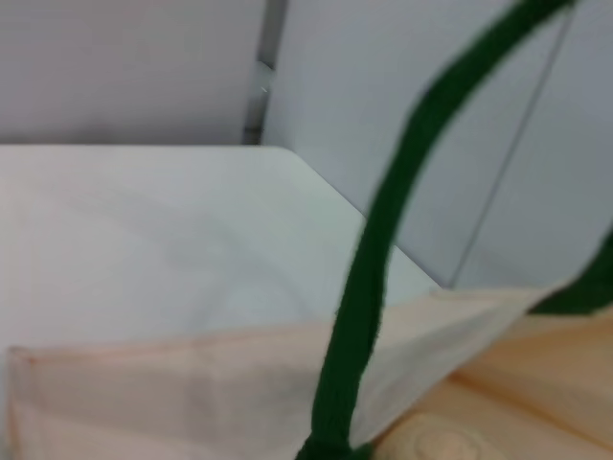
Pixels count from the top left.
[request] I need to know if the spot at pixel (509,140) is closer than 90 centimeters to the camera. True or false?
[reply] True.
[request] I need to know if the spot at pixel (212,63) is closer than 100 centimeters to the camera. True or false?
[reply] True.
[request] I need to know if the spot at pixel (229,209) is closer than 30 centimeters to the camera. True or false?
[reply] False.
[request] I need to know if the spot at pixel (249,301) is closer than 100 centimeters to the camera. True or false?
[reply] True.
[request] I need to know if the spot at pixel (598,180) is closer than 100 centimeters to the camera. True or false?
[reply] True.
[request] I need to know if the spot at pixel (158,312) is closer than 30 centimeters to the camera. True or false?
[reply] False.
